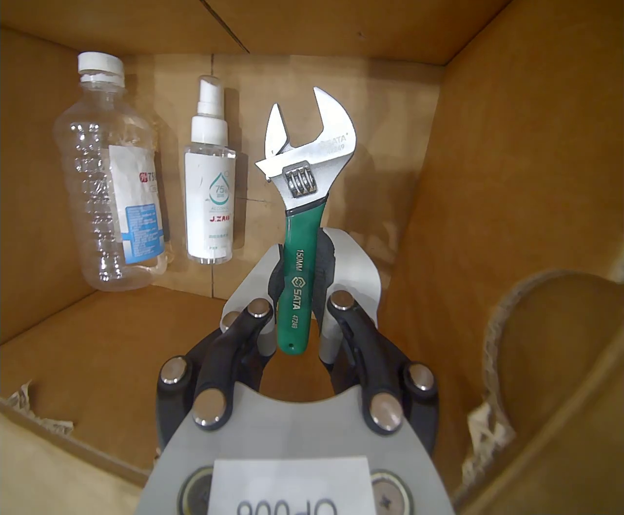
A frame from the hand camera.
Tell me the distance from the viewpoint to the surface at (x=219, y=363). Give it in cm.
approximately 6.9 cm
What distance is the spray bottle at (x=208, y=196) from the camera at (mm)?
approximately 177 mm
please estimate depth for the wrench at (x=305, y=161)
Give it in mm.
approximately 97 mm
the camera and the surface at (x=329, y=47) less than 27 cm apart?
yes
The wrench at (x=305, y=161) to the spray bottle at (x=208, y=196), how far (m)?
approximately 0.108 m
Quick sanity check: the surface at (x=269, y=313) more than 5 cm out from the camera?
yes
